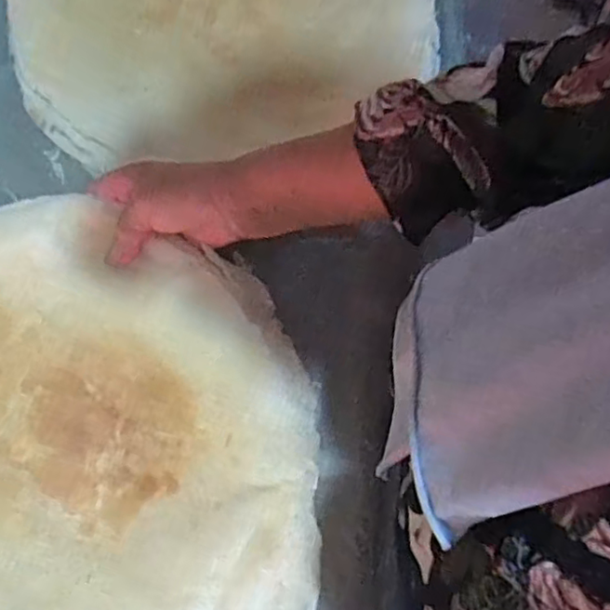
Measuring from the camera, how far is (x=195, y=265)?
43.3 cm

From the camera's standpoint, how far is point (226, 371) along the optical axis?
0.436 m

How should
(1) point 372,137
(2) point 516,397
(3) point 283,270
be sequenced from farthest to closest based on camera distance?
(3) point 283,270 > (1) point 372,137 > (2) point 516,397

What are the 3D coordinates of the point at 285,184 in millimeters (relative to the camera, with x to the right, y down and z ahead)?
(-15, -80, 409)

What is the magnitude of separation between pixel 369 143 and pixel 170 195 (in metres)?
0.136

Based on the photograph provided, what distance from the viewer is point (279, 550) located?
403mm

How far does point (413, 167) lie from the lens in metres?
0.381

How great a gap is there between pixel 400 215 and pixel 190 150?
205mm

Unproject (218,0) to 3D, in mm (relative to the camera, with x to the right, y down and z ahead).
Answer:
(-82, -278, 557)

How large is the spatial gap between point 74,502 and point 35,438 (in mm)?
54

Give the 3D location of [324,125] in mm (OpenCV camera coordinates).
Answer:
(14, -154, 530)

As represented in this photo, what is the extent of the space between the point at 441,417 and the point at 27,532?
0.286m

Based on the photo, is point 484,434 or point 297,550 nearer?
point 484,434

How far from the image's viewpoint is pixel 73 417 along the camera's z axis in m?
0.415

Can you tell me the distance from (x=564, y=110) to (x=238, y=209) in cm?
20.1

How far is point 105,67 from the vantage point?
0.508m

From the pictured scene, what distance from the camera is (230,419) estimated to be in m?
0.432

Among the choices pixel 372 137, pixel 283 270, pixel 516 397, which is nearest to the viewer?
pixel 516 397

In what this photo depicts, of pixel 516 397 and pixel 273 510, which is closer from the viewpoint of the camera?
pixel 516 397

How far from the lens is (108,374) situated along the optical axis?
0.425m

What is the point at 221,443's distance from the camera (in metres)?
0.426

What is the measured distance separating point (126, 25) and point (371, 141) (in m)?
0.288

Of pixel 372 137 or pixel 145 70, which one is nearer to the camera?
pixel 372 137
